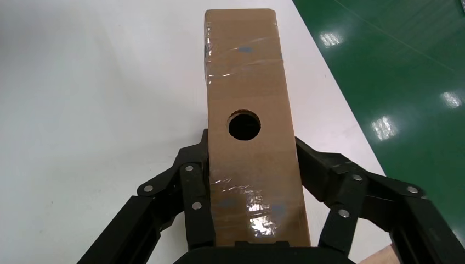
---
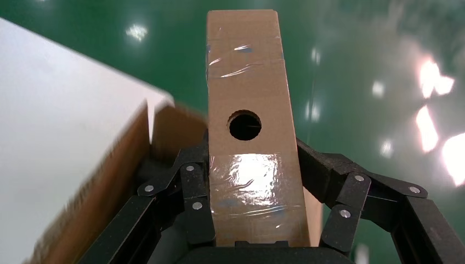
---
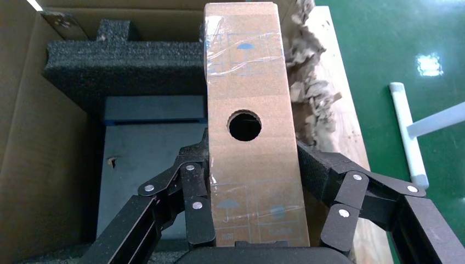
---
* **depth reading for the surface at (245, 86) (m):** 0.136
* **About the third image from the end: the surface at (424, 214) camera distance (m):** 0.088
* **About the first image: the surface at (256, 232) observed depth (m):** 0.112
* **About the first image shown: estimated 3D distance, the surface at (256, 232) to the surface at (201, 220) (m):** 0.039
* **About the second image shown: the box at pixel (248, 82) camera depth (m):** 0.137
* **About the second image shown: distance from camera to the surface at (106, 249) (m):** 0.073
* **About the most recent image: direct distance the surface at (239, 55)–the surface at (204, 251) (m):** 0.110
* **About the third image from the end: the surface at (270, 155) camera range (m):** 0.125
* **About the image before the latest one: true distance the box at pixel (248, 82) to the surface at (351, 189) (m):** 0.076
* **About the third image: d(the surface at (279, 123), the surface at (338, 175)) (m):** 0.040
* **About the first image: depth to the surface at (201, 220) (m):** 0.084
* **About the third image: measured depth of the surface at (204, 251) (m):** 0.067
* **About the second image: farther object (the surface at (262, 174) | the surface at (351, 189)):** surface at (262, 174)
